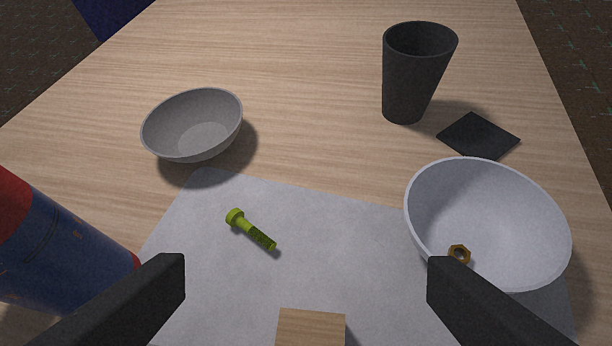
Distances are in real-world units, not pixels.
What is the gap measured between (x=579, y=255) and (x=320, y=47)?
0.437 meters

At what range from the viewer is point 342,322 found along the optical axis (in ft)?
0.675

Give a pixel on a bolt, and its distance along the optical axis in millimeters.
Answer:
[249, 228], 277 millimeters

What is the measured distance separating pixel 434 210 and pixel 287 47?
1.237ft

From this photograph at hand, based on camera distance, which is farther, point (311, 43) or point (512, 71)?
point (311, 43)

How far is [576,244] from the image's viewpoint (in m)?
0.256

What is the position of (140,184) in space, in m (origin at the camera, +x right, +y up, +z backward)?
(-0.200, -0.013, -0.341)

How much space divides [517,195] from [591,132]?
1538 mm

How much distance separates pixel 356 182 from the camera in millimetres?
316

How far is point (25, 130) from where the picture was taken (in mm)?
423

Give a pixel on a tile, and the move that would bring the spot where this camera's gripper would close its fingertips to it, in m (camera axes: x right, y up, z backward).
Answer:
(477,138), offset (0.202, 0.087, -0.212)

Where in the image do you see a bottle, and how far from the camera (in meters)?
(53,252), 0.186 meters

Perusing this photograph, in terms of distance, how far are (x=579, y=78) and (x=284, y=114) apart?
6.301 feet

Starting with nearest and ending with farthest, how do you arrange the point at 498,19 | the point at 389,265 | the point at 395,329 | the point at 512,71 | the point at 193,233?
the point at 395,329 → the point at 389,265 → the point at 193,233 → the point at 512,71 → the point at 498,19

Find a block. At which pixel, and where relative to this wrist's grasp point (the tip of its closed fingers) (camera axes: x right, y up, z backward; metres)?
(309, 328), offset (0.003, -0.067, -0.083)

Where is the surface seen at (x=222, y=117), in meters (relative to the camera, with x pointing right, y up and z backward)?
(-0.114, 0.076, -0.387)

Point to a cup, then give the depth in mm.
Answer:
(413, 72), 294 mm

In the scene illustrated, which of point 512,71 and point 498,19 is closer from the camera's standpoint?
point 512,71

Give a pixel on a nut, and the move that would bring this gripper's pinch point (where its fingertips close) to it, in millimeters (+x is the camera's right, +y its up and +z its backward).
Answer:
(460, 250), offset (138, -24, -129)

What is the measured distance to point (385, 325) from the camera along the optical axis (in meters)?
0.229

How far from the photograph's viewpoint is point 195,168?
34.9cm

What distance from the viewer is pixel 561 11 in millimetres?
1955

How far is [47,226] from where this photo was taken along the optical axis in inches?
7.17
